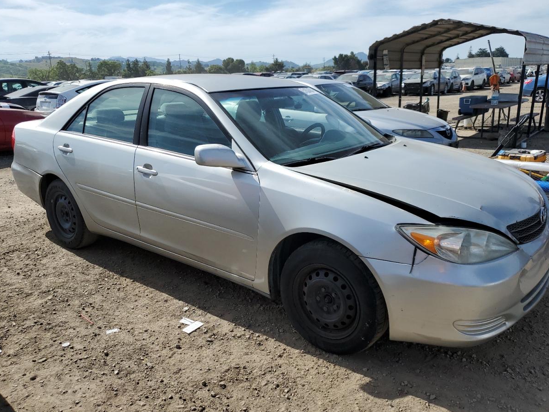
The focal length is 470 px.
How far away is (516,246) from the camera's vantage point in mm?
2580

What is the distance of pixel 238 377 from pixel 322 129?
1.94 m

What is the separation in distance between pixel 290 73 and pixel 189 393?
34.8m

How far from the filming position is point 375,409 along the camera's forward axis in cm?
248

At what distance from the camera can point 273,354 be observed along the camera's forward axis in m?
3.01

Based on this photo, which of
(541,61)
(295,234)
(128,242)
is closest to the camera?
(295,234)

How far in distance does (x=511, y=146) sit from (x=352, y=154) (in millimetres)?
8479

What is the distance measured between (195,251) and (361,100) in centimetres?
680

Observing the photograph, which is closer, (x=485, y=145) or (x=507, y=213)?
(x=507, y=213)

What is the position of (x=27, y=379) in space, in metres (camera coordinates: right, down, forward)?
(-1.51, 1.06, 2.87)

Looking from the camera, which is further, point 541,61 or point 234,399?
point 541,61

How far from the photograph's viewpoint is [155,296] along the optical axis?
12.6 feet

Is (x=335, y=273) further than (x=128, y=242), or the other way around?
(x=128, y=242)

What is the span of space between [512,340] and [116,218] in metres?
3.18

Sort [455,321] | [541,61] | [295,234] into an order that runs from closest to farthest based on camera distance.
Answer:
[455,321] → [295,234] → [541,61]

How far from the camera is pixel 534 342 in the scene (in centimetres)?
299

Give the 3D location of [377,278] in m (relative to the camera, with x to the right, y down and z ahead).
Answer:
(0.56, 0.39, 2.54)

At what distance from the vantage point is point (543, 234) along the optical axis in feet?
9.36

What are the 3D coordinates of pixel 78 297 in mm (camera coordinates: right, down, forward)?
(-1623, 755, 3894)

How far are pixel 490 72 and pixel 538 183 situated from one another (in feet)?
117

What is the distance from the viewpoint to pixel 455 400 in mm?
2517

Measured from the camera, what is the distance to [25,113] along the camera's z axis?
35.4ft

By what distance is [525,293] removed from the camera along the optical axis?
261 centimetres
